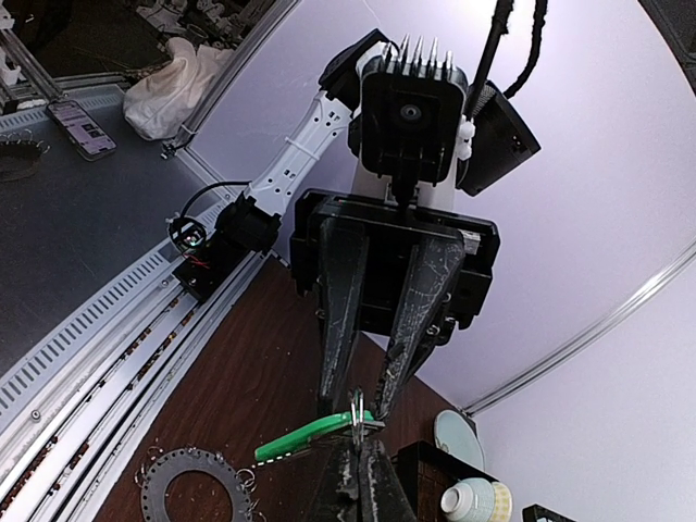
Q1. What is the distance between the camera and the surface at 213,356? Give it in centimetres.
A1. 48.6 cm

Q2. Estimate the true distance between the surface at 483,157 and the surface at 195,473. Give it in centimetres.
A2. 43.1 cm

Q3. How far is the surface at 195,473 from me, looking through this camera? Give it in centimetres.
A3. 35.1 cm

